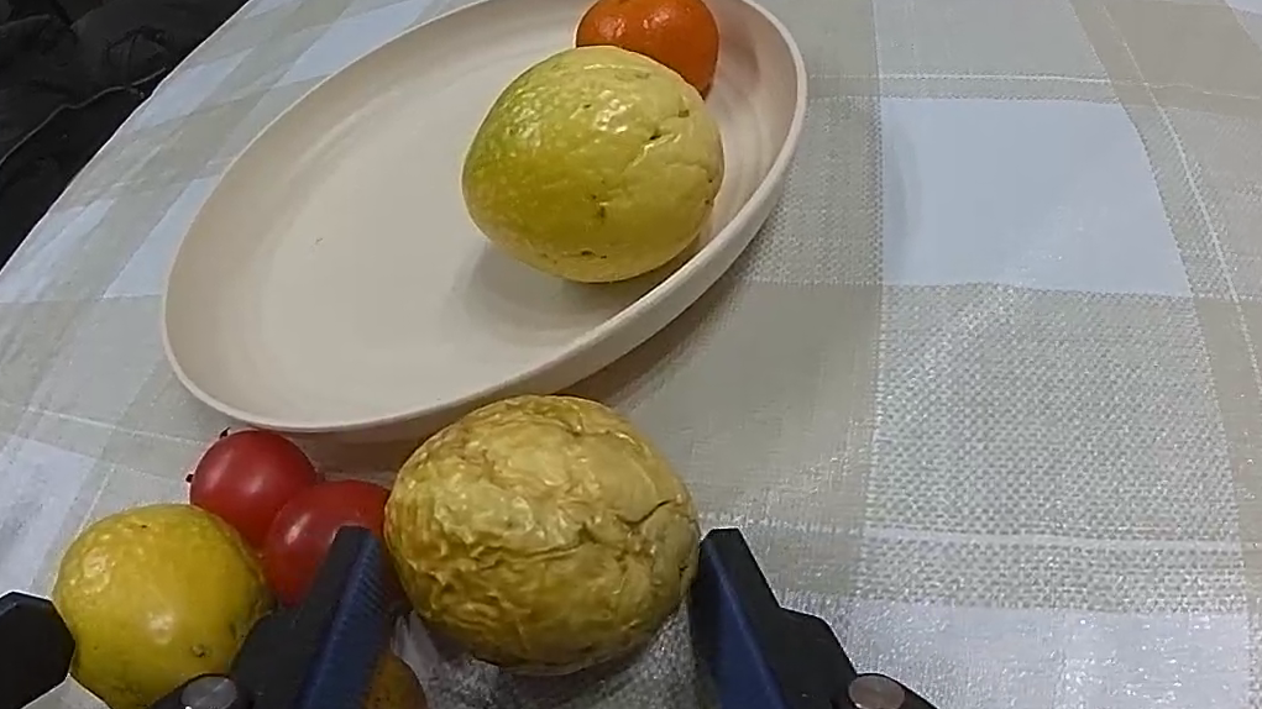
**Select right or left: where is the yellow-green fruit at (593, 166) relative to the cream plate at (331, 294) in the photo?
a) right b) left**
a

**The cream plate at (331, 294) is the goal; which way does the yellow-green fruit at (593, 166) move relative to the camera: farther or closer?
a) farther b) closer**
a

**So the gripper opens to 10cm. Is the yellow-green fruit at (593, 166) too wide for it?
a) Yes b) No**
b

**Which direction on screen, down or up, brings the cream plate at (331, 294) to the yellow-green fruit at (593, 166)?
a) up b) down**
a

